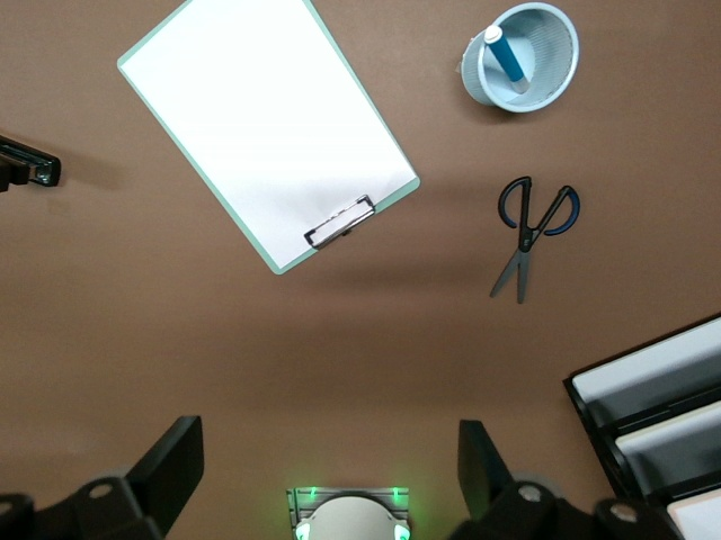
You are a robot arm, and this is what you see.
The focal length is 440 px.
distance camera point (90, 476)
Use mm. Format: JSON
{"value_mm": 707}
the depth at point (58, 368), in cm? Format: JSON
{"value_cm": 64}
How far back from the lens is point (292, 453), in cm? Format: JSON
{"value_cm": 67}
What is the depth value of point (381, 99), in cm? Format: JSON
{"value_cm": 50}
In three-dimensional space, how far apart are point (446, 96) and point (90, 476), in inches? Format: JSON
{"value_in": 31}
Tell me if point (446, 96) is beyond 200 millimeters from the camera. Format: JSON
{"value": true}
